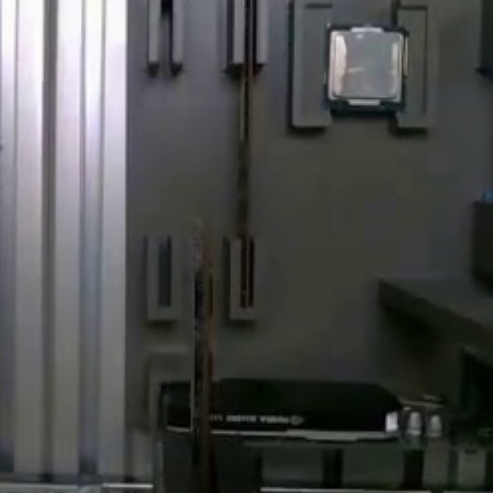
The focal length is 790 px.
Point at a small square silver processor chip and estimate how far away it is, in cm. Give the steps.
Location: (364, 54)
Edges: (366, 26), (366, 108)
Apparent span = 108 - 26 = 82 px
Actual span ~ 3.5 cm
Distance from the camera = focal length * actual span / apparent span = 790 * 3.5 / 82 = 33.7 cm
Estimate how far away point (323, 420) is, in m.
0.293
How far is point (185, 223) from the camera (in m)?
0.353
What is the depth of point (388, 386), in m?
0.366
